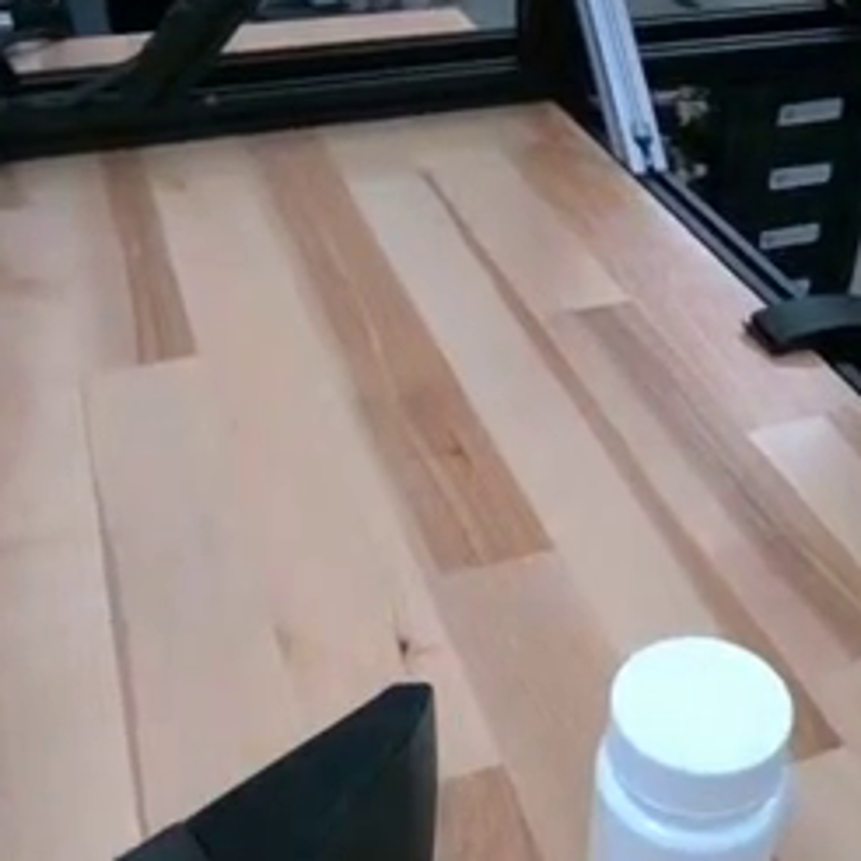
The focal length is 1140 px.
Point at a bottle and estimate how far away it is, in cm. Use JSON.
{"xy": [694, 754], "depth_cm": 21.2}
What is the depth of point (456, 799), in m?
0.286
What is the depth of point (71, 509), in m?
0.365
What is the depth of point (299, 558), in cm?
35.2
